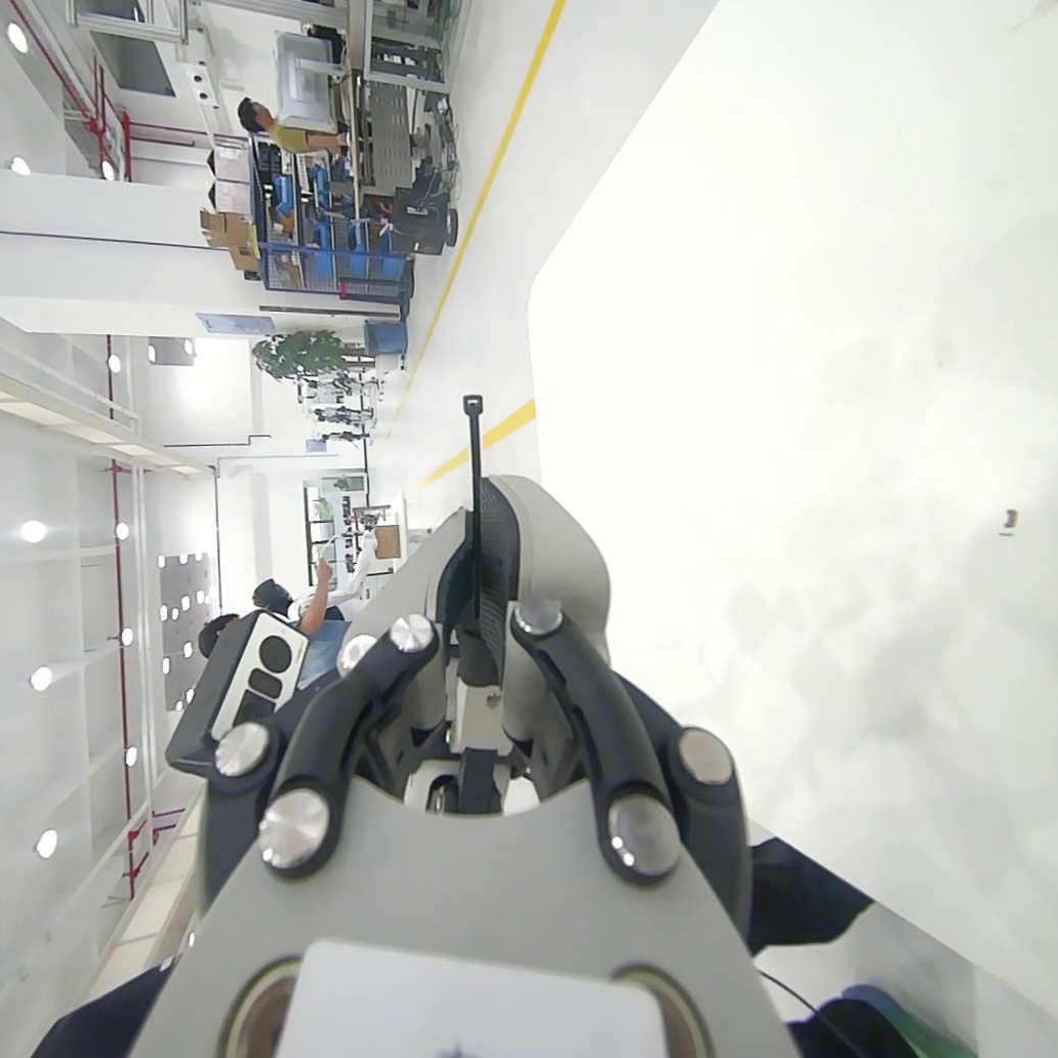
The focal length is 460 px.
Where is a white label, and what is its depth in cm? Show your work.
Position in the image: (372, 1013)
Edge pixels: (289, 1011), (658, 1011)
Span in pixels = 658 - 289 = 369 px
True span ~ 3.5 cm
Distance = focal length * true span / span in pixels = 460 * 3.5 / 369 = 4.4 cm
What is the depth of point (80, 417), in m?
4.940
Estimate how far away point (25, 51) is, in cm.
456.9
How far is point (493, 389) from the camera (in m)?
2.783
